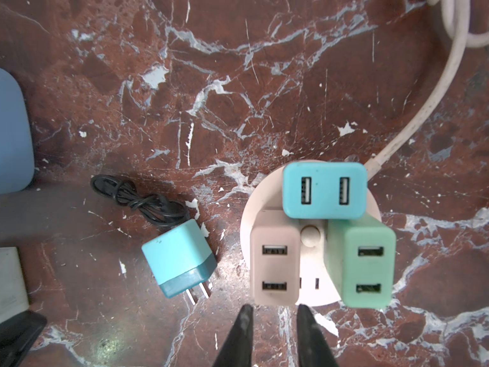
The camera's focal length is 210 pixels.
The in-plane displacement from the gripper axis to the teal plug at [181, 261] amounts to 7.0cm left and 2.8cm down.
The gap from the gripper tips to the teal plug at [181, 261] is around 9.7cm.
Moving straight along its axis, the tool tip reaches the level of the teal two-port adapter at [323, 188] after 3.1cm.
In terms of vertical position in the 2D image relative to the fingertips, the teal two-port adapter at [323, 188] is further up.
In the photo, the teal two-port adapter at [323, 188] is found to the right of the gripper.
